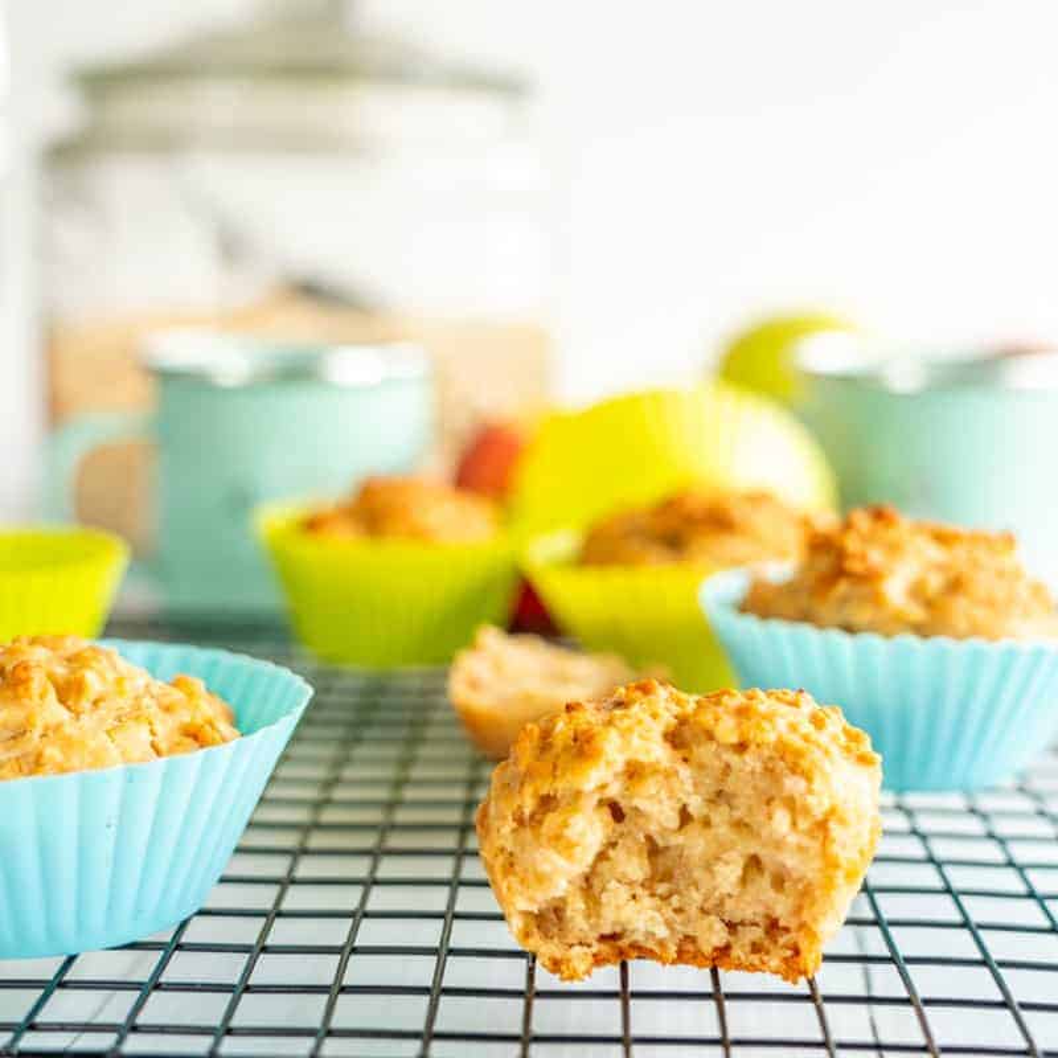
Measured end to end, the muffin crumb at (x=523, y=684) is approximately 47 millimetres.
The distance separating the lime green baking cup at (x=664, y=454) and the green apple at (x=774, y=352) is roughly 126 millimetres.
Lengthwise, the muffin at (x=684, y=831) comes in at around 70 millimetres.
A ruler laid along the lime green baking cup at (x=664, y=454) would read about 75 millimetres.
